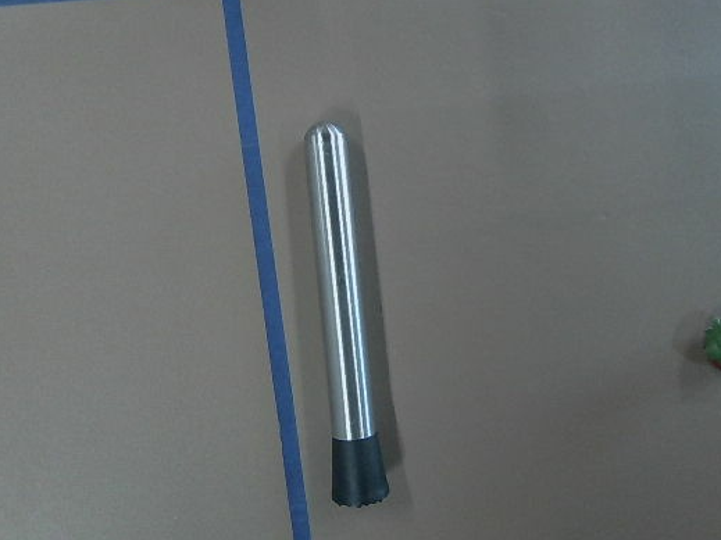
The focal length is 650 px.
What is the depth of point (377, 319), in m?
0.374
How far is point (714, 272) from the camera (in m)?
0.405
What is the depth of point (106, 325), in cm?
35.3
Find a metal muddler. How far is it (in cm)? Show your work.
Pixel: (359, 467)
Edge pixels: (332, 123), (361, 504)
Size in the image = √((361 - 332)² + (504 - 123)²) = 382 px
Actual size ≈ 20.9 cm
Depth = focal length × actual size / size in the image = 650 × 20.9 / 382 = 35.6 cm
